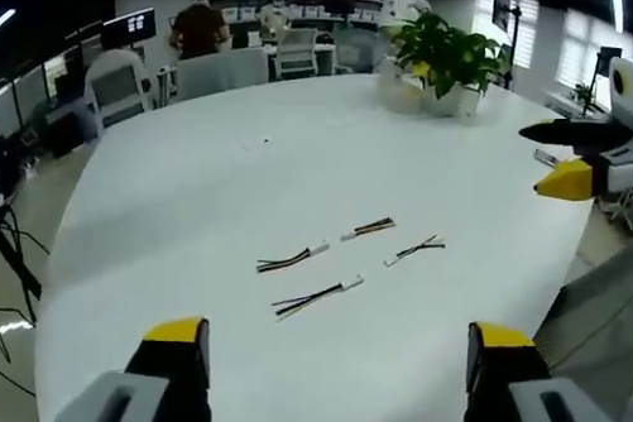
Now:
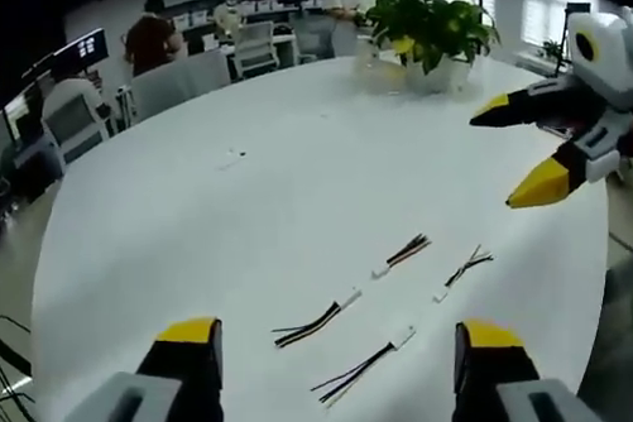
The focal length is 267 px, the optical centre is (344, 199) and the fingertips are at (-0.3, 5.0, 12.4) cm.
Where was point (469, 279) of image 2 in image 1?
[419, 257]
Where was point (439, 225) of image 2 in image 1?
[406, 214]
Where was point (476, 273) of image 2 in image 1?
[427, 254]
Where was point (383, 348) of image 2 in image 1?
[333, 286]
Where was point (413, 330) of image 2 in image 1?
[361, 279]
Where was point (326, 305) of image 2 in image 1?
[301, 249]
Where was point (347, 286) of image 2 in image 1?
[320, 238]
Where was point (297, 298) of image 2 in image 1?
[281, 242]
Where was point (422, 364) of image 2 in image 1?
[361, 304]
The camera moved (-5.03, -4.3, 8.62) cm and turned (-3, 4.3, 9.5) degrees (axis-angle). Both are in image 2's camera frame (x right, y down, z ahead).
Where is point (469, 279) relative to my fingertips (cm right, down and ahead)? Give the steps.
Same point in image 1: (419, 257)
Lens distortion: too large to triangulate
Depth ~ 24.7 cm
Right of the camera ~ 13.0 cm
Down from the camera ~ 8.3 cm
From the fingertips = (right, down, depth) - fingertips = (13.0, 8.3, 24.7) - (-0.3, 5.0, 12.4) = (13.3, 3.3, 12.3) cm
Between the fingers? no
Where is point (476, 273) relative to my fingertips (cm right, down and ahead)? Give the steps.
Same point in image 1: (427, 254)
Lens distortion: too large to triangulate
Depth ~ 25.2 cm
Right of the camera ~ 14.2 cm
Down from the camera ~ 7.9 cm
From the fingertips = (right, down, depth) - fingertips = (14.2, 7.9, 25.2) - (-0.3, 5.0, 12.4) = (14.5, 2.9, 12.8) cm
Between the fingers? no
